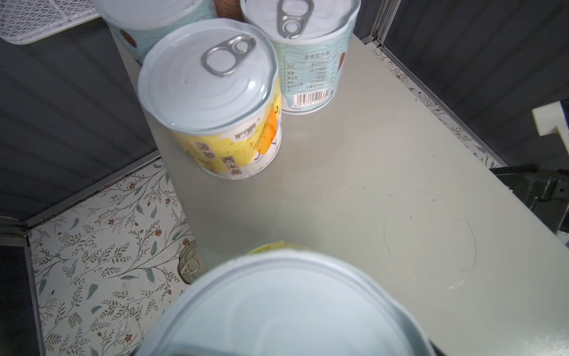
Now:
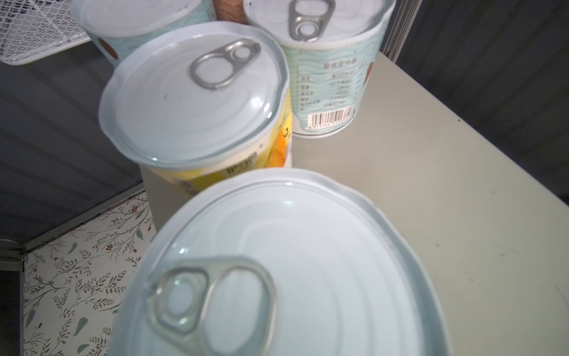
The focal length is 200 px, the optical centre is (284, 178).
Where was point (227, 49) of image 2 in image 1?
[229, 43]
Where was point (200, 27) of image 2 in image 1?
[207, 23]
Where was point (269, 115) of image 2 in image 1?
[264, 96]
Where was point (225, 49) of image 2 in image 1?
[229, 43]
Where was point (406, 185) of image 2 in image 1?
[370, 151]
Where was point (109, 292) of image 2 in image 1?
[116, 261]
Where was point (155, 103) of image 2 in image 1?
[178, 87]
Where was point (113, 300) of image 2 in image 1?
[119, 268]
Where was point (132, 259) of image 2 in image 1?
[135, 231]
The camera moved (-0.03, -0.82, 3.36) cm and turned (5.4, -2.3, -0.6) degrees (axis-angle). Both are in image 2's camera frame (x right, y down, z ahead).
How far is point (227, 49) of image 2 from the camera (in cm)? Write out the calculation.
Match in image 1: (229, 43)
Lens distortion: small, but non-square pixels can throw off triangulation
Depth by eye ≈ 9.0 cm
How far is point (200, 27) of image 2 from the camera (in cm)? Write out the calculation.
Match in image 1: (207, 23)
Lens distortion: small, but non-square pixels can throw off triangulation
Depth by eye ≈ 9.6 cm
